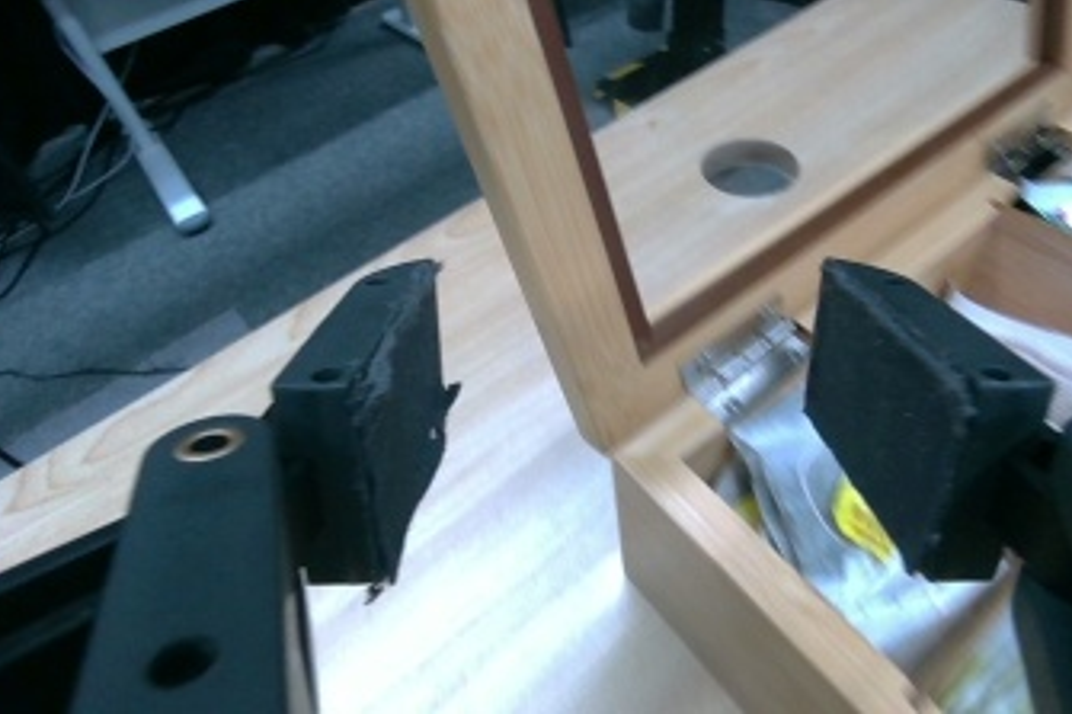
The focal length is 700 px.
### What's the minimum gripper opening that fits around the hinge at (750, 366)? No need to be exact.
2 cm

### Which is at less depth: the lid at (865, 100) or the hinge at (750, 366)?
the hinge

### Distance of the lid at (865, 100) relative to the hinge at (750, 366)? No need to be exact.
27 cm

